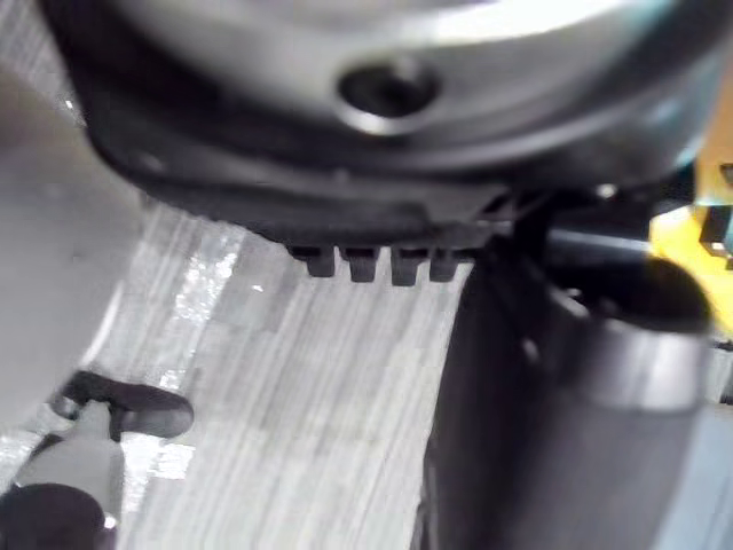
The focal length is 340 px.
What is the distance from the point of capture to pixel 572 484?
47 millimetres

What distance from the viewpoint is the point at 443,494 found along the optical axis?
0.232ft

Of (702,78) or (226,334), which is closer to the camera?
(702,78)

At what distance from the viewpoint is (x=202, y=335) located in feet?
1.913

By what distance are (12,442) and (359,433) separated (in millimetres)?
556

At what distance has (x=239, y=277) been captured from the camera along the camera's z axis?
59.1 cm

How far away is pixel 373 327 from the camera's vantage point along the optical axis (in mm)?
706

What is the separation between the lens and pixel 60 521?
26.1 centimetres

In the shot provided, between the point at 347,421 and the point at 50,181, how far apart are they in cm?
65.7

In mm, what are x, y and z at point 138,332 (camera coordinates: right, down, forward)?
(-390, 64, 547)

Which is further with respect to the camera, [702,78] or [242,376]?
[242,376]

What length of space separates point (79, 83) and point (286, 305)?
605mm

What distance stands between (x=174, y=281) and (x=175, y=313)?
0.174ft

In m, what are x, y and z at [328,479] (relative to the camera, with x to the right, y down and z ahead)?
(-0.114, 0.397, 0.728)

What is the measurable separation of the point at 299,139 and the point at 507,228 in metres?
0.038

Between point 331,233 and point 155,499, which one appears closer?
point 331,233

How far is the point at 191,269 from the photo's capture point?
22.08 inches

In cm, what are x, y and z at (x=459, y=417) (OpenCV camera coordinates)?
(1.5, 2.3, 6.4)

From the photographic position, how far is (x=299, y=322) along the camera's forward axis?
0.645m

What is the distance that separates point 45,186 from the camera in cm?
15.4

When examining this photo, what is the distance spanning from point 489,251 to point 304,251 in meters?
0.062

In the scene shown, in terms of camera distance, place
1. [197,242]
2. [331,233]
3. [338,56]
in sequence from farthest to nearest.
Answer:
1. [197,242]
2. [331,233]
3. [338,56]

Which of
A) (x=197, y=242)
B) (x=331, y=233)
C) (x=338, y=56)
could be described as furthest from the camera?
(x=197, y=242)
